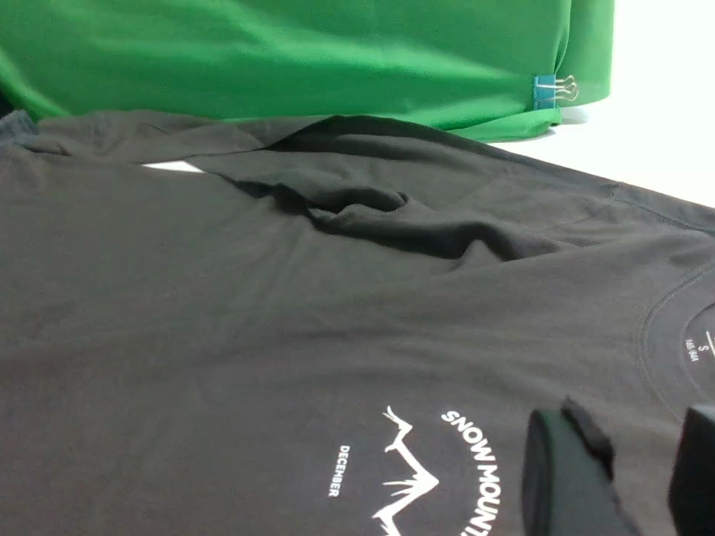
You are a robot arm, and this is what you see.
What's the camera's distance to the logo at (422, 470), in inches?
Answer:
The logo at (422, 470) sits about 12.7 in away.
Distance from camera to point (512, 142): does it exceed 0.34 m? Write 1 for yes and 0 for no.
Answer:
1
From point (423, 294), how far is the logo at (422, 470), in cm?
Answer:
Looks like 14.2 cm.
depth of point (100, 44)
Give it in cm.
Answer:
67.8 cm, roughly.
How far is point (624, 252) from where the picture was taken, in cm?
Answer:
Roughly 45.7 cm.
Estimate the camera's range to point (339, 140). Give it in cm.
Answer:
63.7 cm.
